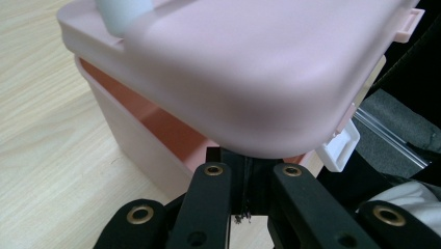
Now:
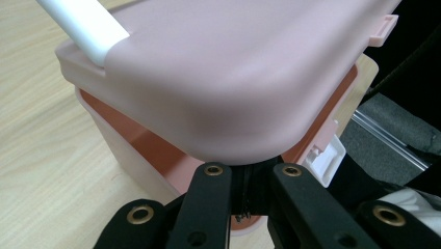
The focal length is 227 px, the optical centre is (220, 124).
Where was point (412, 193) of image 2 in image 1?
[418, 186]
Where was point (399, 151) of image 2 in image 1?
[399, 149]
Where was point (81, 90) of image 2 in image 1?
[82, 60]
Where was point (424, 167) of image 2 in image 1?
[424, 165]
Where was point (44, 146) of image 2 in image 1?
[40, 127]
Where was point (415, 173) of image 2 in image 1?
[414, 171]
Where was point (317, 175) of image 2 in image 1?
[331, 159]
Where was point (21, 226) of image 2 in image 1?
[16, 209]
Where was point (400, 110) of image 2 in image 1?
[401, 107]
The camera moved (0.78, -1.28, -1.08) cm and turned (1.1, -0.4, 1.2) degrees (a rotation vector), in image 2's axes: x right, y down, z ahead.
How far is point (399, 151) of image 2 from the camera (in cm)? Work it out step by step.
Same point in image 1: (399, 149)
Lens distortion: small
With the camera's turn undone = (399, 149) rotated by (-1.1, 0.4, -1.2) degrees = (403, 150)
Parallax in x = 403 − 399 = 4 px, too small to triangulate
Depth ≈ 117.8 cm
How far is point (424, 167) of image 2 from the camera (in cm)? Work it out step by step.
Same point in image 1: (424, 165)
Lens distortion: small
With the camera's turn undone = (424, 165) rotated by (-1.1, 0.4, -1.2) degrees = (428, 165)
Parallax in x = 428 − 424 = 4 px, too small to triangulate
Depth ≈ 114.4 cm
